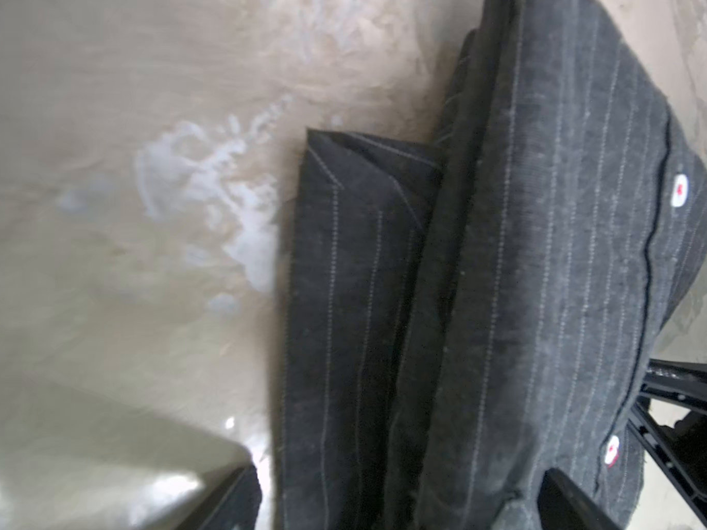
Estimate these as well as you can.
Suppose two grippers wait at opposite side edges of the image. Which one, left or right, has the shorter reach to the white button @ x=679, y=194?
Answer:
right
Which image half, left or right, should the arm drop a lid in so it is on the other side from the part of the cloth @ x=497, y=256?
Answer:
left
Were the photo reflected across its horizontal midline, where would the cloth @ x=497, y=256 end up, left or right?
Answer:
right
